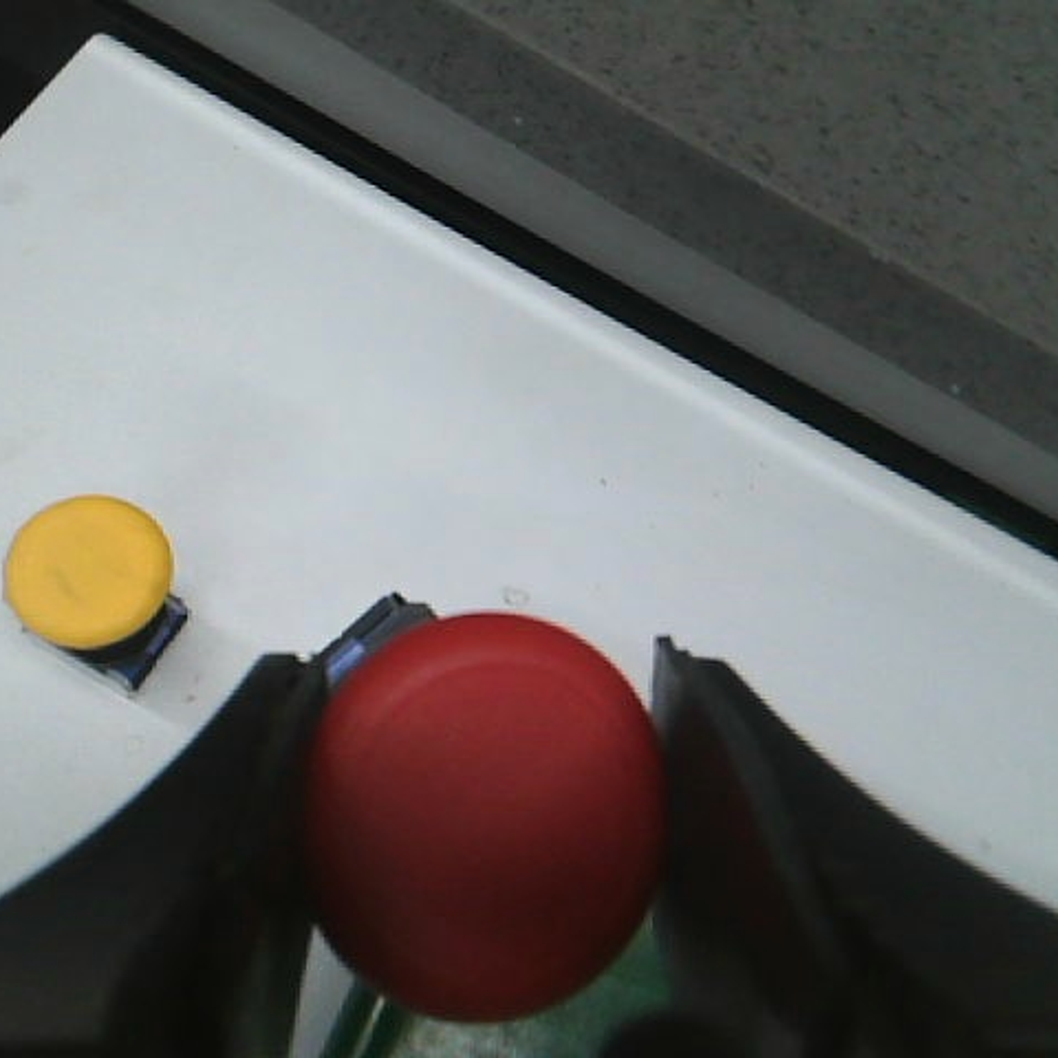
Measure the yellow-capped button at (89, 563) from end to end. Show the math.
Physical size ~ 3.7 cm
Endpoints: (89, 497), (89, 649)
Apparent size = 649 - 497 = 152 px
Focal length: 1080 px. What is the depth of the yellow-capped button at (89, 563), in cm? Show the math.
Depth = focal length * physical size / apparent size = 1080 * 3.7 / 152 = 26.3 cm
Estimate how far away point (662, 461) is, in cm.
39.3
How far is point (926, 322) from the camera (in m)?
0.337
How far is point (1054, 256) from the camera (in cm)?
33.7
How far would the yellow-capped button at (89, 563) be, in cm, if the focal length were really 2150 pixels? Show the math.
Depth = focal length * physical size / apparent size = 2150 * 3.7 / 152 = 52.3 cm
